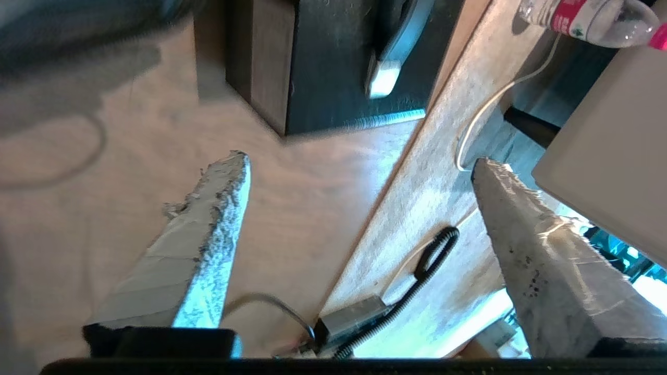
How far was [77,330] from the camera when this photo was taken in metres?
0.438

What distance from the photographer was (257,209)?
1.637 ft

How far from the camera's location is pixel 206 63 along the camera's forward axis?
1.120 feet

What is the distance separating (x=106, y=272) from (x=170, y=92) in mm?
241

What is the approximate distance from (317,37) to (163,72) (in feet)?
0.575

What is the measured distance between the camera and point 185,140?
375 mm

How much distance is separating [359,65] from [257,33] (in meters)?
0.085

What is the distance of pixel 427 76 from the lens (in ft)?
1.038

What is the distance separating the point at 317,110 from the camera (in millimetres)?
270

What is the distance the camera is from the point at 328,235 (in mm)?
661

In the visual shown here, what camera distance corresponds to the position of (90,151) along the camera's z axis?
325 mm

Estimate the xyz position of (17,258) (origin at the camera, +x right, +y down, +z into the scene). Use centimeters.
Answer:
(-31.9, 6.8, 34.3)

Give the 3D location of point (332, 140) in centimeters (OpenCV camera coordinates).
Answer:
(-0.1, -7.6, 51.0)

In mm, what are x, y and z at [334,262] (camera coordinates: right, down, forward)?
(3, 155, 737)

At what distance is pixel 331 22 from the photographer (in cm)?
23.5

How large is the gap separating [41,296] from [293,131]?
35.9 centimetres

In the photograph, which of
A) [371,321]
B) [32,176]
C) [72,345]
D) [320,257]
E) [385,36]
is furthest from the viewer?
[371,321]

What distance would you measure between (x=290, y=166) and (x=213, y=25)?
0.706 ft

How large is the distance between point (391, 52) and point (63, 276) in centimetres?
42.3

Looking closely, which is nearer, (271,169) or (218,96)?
(218,96)

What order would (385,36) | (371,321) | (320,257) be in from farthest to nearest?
(371,321), (320,257), (385,36)

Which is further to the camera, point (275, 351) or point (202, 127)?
point (275, 351)

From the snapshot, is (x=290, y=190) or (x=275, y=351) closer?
(x=290, y=190)
